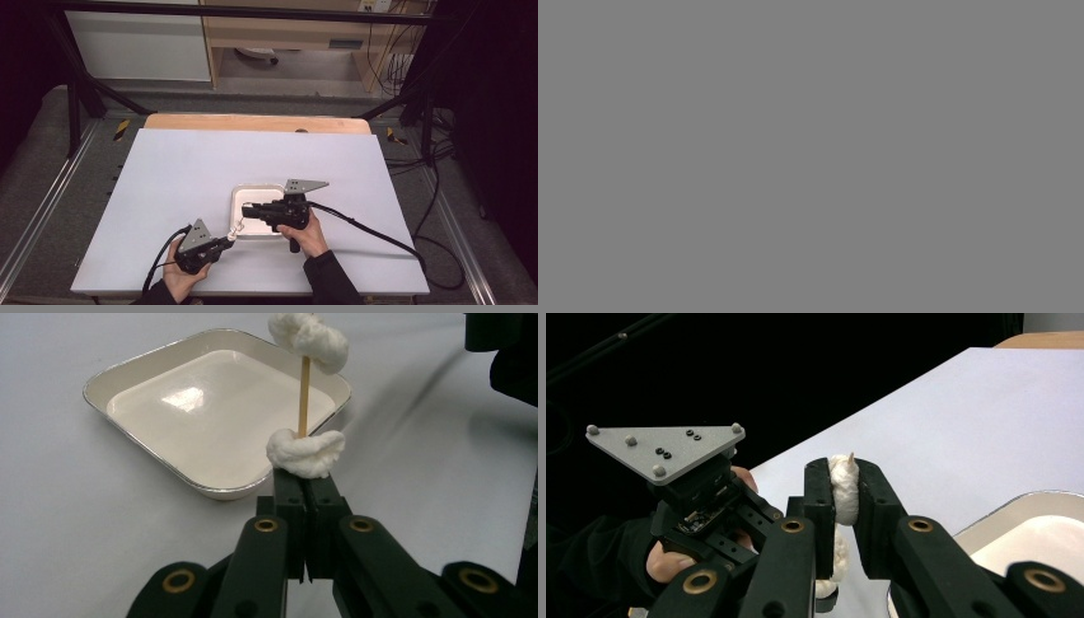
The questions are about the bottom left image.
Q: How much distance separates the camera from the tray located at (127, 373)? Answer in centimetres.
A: 20.8 centimeters
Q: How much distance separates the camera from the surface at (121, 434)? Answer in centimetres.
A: 18.4 centimeters
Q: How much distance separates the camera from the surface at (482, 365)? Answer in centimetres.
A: 29.1 centimeters
